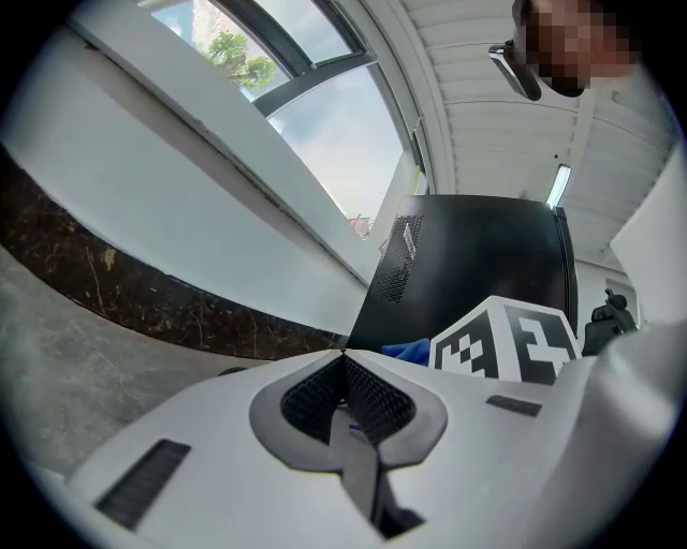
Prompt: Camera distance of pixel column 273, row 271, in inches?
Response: Maybe 12.1 in.

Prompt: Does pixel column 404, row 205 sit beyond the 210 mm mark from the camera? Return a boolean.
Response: True

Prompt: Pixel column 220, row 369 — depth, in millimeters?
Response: Close to 229 mm.

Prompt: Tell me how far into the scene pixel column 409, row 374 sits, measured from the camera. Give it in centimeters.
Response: Pixel column 409, row 374 sits about 7.2 cm away.

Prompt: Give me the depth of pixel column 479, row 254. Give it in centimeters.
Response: 22.8 cm, roughly.

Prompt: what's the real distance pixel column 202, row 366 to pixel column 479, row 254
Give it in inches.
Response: Around 20.1 in.

